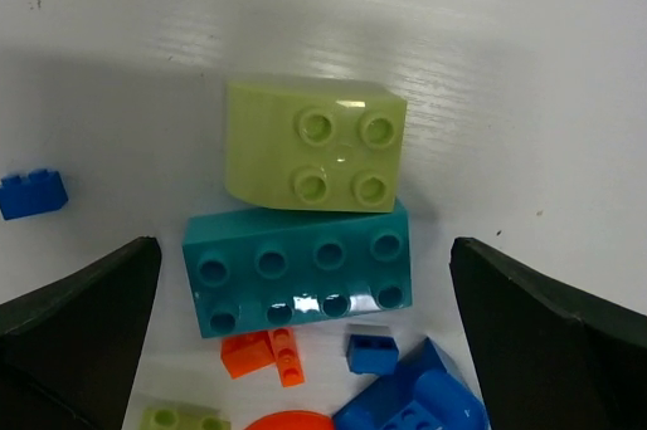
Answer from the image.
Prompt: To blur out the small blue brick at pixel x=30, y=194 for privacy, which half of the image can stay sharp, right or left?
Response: right

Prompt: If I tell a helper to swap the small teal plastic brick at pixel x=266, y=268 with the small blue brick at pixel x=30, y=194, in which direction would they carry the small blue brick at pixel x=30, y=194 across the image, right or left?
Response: right

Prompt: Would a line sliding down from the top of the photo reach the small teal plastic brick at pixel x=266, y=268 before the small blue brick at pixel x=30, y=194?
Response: no

